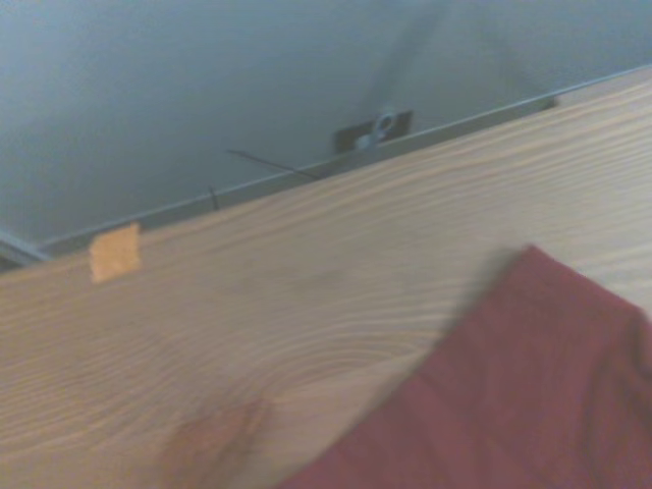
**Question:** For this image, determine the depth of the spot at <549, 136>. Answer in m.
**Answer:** 0.274 m

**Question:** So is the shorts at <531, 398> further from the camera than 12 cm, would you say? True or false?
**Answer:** true

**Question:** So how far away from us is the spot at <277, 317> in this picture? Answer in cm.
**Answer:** 26.7 cm

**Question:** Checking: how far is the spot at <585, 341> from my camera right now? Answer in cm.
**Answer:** 24.7 cm

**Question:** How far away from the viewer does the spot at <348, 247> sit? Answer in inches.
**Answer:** 10.7 in

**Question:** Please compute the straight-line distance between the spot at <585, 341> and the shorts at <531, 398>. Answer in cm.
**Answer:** 3.1 cm

